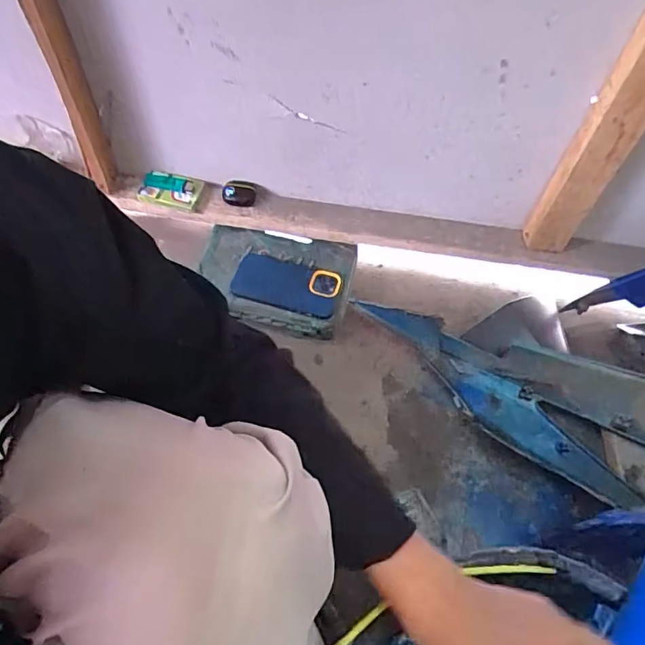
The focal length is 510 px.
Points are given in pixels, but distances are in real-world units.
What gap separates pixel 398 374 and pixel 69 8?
69.3 cm

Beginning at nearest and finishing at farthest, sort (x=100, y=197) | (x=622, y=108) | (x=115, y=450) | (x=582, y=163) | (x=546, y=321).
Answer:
(x=115, y=450) < (x=100, y=197) < (x=622, y=108) < (x=582, y=163) < (x=546, y=321)

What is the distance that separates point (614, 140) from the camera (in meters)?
0.637

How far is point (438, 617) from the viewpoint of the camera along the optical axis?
0.349 meters

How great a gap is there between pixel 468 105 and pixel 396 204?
0.204 metres

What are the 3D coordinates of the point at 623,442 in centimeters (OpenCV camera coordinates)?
(43.2, 17.2, 73.5)

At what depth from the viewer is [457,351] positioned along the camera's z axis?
0.792 meters

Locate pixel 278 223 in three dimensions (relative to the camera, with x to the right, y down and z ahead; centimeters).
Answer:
(-7.3, -16.4, 84.5)

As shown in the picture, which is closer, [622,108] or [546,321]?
[622,108]

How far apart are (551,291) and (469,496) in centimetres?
39.9

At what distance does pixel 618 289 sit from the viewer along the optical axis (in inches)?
30.10

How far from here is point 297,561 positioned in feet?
0.715

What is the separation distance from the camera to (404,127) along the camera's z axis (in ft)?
2.308

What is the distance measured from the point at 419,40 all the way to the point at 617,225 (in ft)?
1.528

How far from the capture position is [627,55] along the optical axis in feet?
1.893

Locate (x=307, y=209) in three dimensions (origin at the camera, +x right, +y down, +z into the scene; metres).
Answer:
(-0.025, -0.186, 0.845)

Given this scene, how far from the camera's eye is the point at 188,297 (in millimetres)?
360

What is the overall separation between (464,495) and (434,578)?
389 millimetres

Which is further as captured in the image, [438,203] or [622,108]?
[438,203]

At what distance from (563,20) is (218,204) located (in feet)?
1.753

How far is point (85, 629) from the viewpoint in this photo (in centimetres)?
19.7

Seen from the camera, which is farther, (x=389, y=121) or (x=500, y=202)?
(x=500, y=202)

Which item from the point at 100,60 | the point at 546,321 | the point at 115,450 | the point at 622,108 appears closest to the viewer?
the point at 115,450
